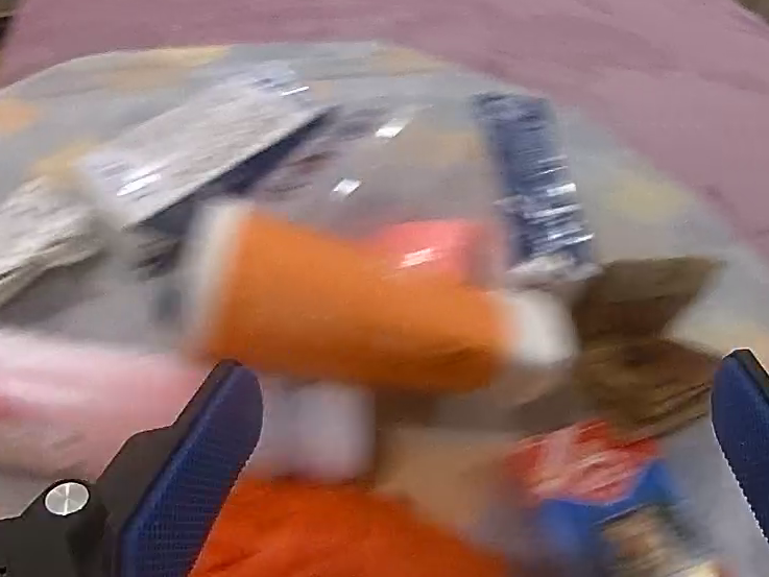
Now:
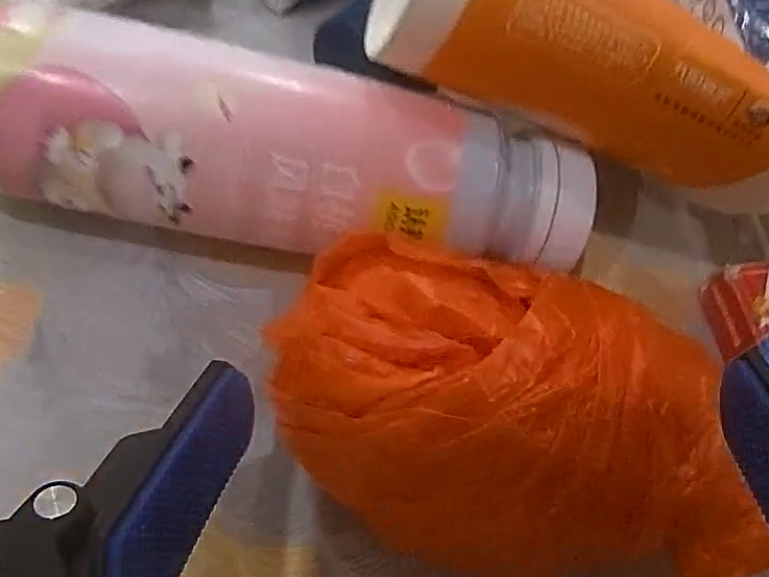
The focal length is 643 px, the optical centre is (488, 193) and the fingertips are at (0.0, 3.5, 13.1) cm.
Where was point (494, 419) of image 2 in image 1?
out of view
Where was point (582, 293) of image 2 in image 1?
[335, 505]
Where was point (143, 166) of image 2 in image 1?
[50, 441]
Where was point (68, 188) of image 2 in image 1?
[3, 457]
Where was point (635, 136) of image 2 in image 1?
[386, 373]
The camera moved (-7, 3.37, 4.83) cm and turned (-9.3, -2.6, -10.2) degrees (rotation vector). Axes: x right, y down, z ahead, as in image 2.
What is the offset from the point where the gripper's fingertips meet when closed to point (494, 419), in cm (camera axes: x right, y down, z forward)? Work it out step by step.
Same point in image 1: out of view, so can't triangulate
Depth ≈ 9.7 cm
Right of the camera = (x - centre x) × depth / focal length = (494 - 488) × 9.7 / 643 = 0.1 cm
Down from the camera = (y - centre y) × depth / focal length = (419 - 193) × 9.7 / 643 = 3.4 cm
From the fingertips = (right, down, depth) - fingertips = (0.1, 3.4, 9.7) - (0.0, 3.5, 13.1) = (0.1, -0.1, -3.4) cm
Between the fingers? maybe
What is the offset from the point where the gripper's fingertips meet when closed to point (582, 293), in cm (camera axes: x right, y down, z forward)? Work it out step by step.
Same point in image 1: (335, 505)
Lens distortion: too large to triangulate
Depth ≈ 12.5 cm
Right of the camera = (x - centre x) × depth / focal length = (582 - 488) × 12.5 / 643 = 1.8 cm
Down from the camera = (y - centre y) × depth / focal length = (293 - 193) × 12.5 / 643 = 1.9 cm
From the fingertips = (right, down, depth) - fingertips = (1.8, 1.9, 12.5) - (0.0, 3.5, 13.1) = (1.8, -1.6, -0.6) cm
Between the fingers? maybe
